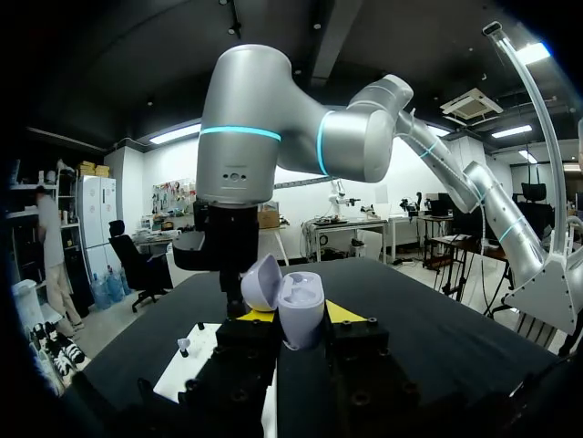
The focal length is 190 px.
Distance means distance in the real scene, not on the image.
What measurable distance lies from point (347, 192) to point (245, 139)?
303.9 centimetres

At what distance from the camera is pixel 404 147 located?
10.526 ft

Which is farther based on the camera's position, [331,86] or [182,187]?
[182,187]

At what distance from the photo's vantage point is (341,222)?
238.3 centimetres

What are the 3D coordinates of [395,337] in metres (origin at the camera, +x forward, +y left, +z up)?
(0.241, -0.141, -0.167)

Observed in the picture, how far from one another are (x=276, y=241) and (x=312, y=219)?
2.240 feet

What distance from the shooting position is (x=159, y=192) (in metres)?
2.822

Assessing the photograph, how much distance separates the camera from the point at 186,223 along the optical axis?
286.4cm

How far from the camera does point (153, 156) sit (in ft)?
9.057

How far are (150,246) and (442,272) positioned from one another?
15.859ft

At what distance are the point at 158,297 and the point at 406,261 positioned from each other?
149.78 inches

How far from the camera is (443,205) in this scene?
247.5 centimetres

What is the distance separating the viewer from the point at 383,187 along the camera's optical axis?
2.780m

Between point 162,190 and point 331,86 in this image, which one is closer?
point 331,86

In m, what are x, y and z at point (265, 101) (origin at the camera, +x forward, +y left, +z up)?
(0.155, 0.038, 0.125)

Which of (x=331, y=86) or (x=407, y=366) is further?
(x=331, y=86)

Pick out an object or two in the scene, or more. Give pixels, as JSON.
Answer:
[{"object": "case", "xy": [299, 312]}]

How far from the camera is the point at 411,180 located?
127.52 inches
